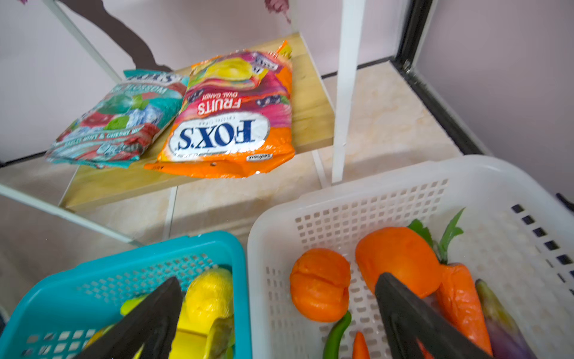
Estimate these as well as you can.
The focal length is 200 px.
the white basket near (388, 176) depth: 20.2 cm
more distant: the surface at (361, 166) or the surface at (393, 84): The surface at (393, 84)
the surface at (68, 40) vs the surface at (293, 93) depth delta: 19.9 cm
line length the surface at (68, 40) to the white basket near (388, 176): 64.2 cm
